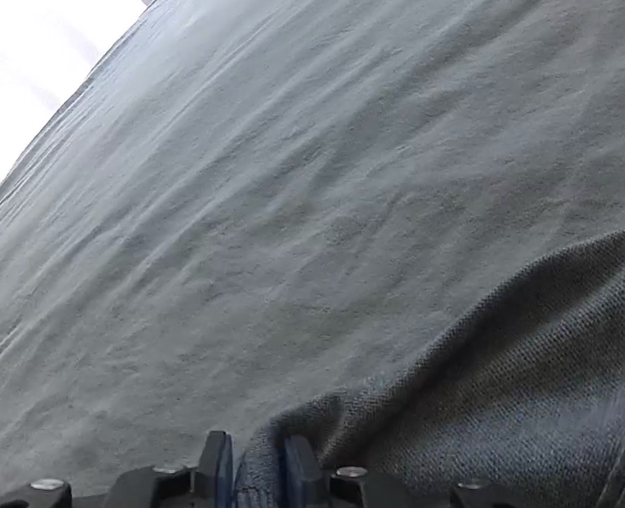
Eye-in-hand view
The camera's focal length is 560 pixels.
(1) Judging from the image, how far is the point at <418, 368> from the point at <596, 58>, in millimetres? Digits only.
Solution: 161
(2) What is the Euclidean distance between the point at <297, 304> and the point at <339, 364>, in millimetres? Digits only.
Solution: 40
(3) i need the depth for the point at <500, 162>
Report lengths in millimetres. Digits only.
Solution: 202
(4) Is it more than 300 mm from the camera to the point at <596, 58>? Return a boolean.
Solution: False
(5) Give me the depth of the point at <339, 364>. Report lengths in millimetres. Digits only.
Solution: 188
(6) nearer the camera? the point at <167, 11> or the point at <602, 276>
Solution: point at <602, 276>
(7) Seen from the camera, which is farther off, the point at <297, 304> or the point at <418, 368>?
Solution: point at <297, 304>
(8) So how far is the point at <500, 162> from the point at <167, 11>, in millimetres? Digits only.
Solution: 915
